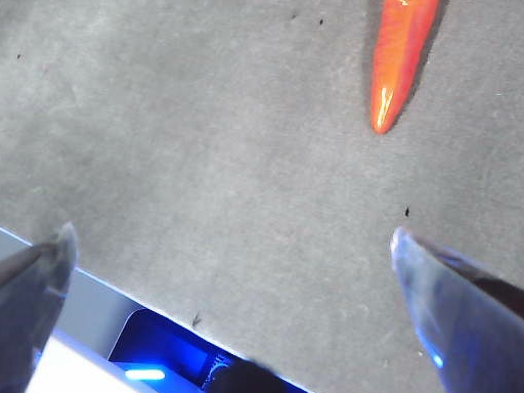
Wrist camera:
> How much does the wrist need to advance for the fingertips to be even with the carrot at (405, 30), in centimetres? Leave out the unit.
21
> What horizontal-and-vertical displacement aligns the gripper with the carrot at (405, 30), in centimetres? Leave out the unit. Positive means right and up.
[11, 4]
